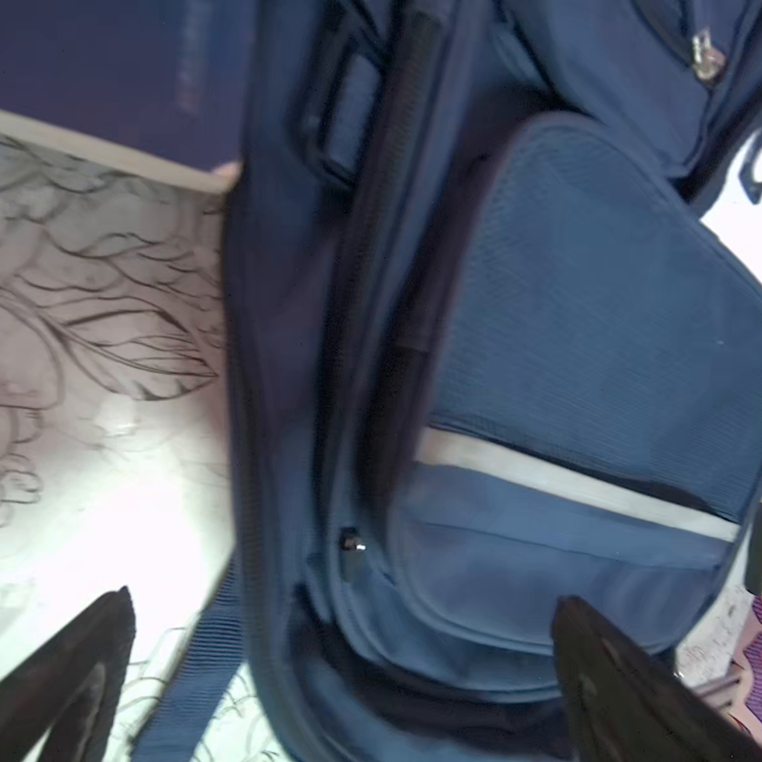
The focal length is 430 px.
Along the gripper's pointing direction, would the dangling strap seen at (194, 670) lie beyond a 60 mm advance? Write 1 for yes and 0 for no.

0

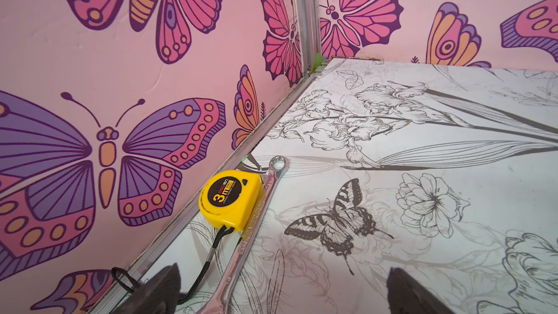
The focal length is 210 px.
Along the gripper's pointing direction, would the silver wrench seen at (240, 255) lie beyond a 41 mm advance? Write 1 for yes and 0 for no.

1

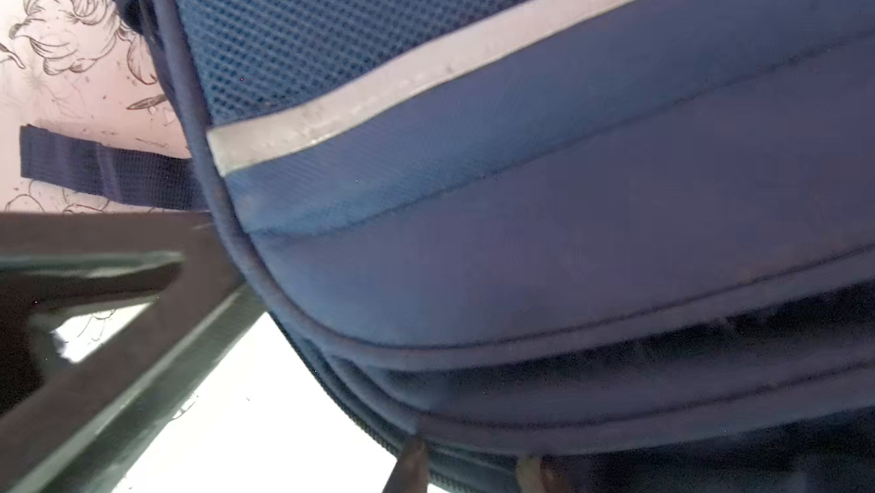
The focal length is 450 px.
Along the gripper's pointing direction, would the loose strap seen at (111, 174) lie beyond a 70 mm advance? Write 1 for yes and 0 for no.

1

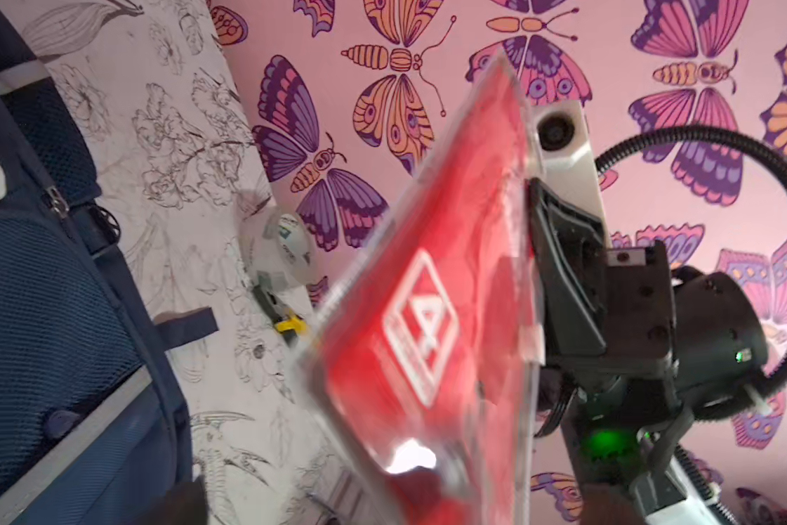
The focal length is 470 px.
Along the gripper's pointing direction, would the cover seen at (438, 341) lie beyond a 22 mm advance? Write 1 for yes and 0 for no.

0

